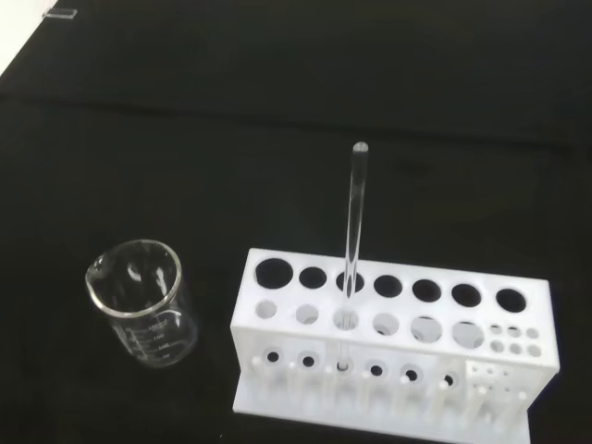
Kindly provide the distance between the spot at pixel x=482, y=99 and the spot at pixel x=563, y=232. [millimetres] It comes to 206 mm.
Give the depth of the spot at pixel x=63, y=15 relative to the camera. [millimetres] I'd say 812 mm.
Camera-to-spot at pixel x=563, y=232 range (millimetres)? 559 mm from the camera.
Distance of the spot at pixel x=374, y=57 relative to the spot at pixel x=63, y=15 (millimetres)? I get 447 mm.
